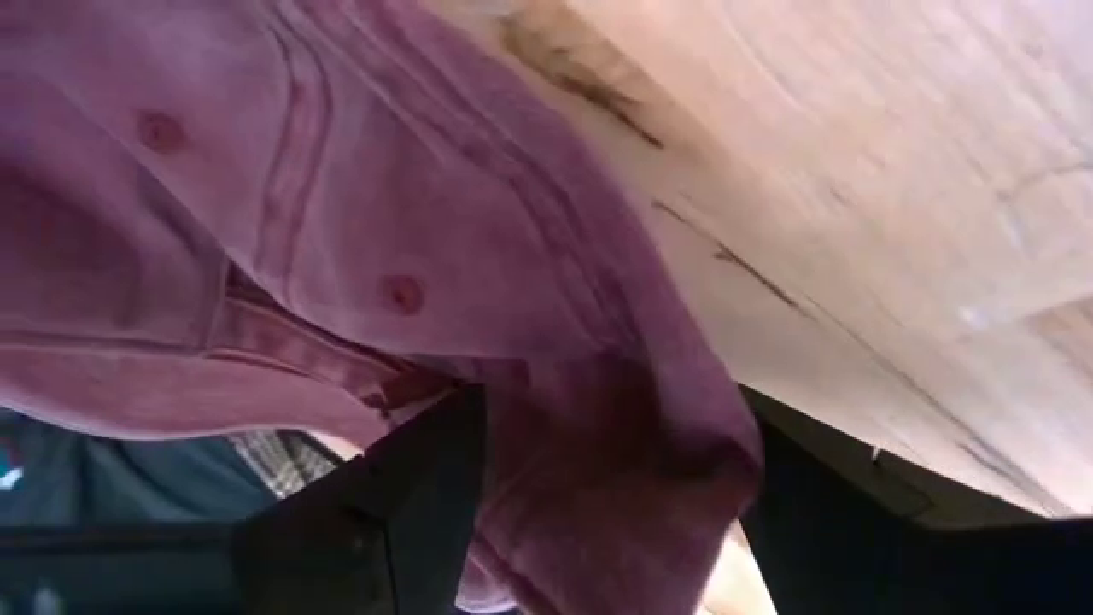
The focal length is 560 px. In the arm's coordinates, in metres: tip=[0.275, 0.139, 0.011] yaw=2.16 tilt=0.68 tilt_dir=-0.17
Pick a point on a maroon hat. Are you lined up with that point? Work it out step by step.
Maroon hat: at (615, 462)
Where the gripper would land if it went straight down: (609, 403)
Offset right in the image: about 0.006 m
Offset up in the image: about -0.005 m
Image right, in the arm's axes = (cos(yaw), sin(yaw)) = (cos(2.16), sin(2.16)) = (-0.556, 0.831)
Image up, in the arm's axes = (-sin(yaw), cos(yaw)) = (-0.831, -0.556)
Move = offset right * image right + offset up * image up = 0.006 * (-0.556, 0.831) + (-0.005) * (-0.831, -0.556) = (0.001, 0.008) m
Target = tip + move = (0.275, 0.139) + (0.001, 0.008) = (0.276, 0.147) m
Distance to move = sqrt(0.001^2 + 0.008^2) = 0.008 m
Lined up (within 0.02 m)? 0.008 < 0.02, so yes
